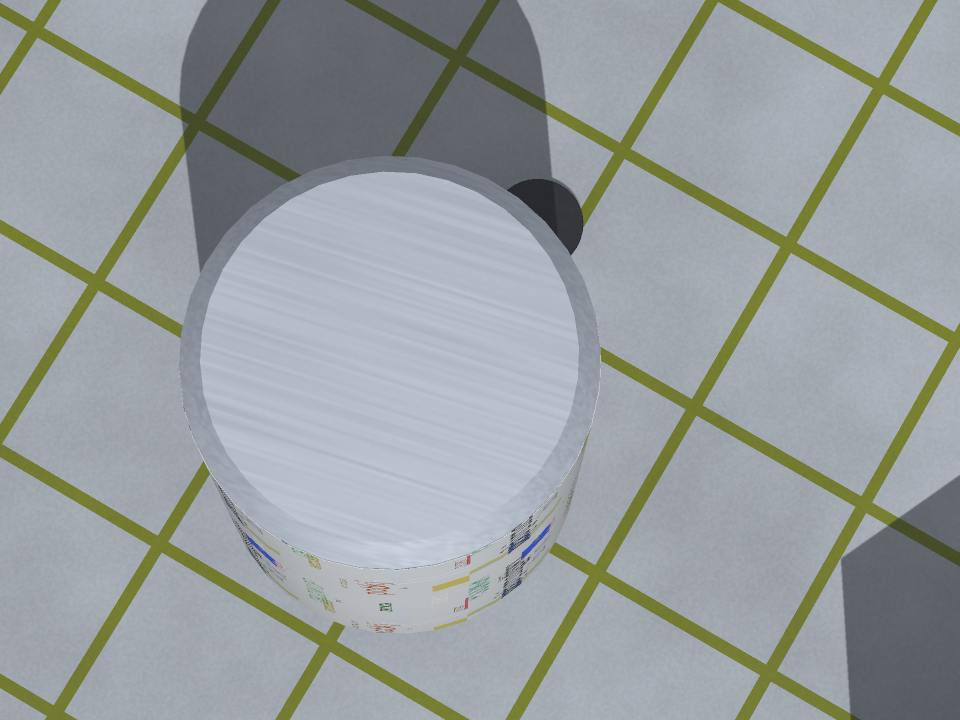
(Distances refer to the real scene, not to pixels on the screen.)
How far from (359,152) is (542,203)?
0.041 metres

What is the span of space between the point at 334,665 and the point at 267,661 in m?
0.014

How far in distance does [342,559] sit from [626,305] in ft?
0.455

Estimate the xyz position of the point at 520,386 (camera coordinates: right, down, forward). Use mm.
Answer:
(7, 5, 514)

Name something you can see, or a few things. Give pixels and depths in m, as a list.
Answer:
- can (392, 389): 0.514 m

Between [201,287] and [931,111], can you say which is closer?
[201,287]

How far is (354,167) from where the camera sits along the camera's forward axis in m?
0.524

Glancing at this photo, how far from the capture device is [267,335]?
0.516 m

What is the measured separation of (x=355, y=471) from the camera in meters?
0.511

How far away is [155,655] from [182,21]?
137mm

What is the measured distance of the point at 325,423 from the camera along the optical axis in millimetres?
513

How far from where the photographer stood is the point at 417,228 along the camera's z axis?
0.520 metres

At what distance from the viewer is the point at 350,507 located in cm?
51.0

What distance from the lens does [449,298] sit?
1.697ft

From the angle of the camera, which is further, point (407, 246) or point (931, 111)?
point (931, 111)

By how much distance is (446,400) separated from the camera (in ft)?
1.685

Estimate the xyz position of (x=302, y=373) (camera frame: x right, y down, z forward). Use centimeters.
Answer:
(-3.1, 0.2, 51.4)
